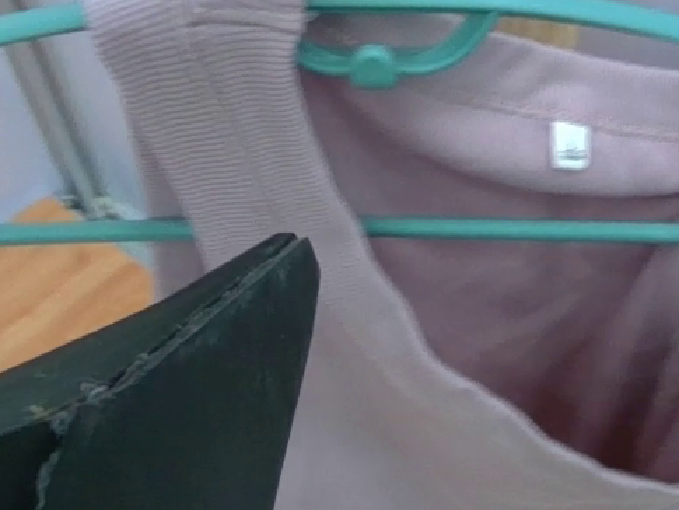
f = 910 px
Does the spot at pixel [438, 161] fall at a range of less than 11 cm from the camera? no
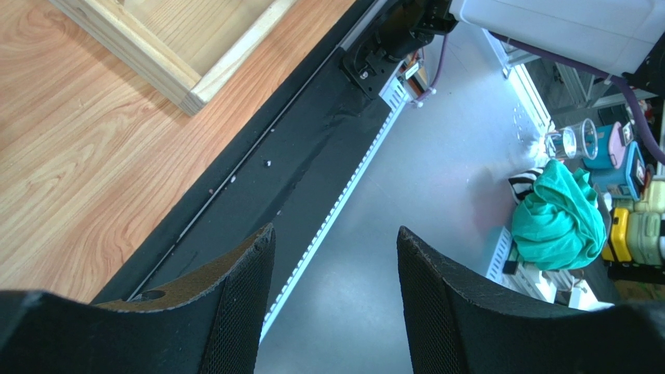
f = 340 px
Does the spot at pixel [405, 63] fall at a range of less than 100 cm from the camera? yes
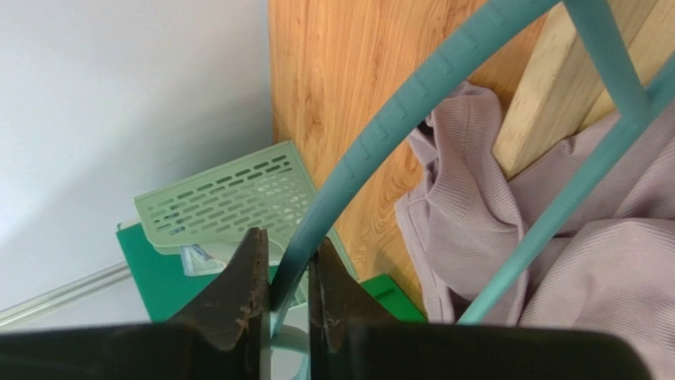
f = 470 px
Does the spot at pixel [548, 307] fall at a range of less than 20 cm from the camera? no
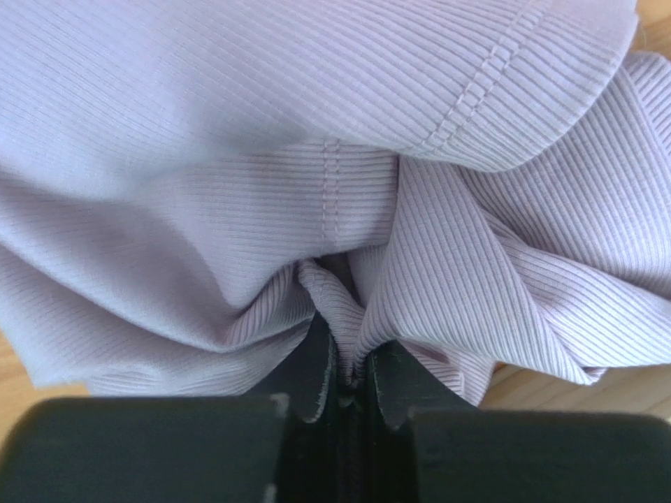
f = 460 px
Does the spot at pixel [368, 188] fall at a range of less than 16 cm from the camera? yes
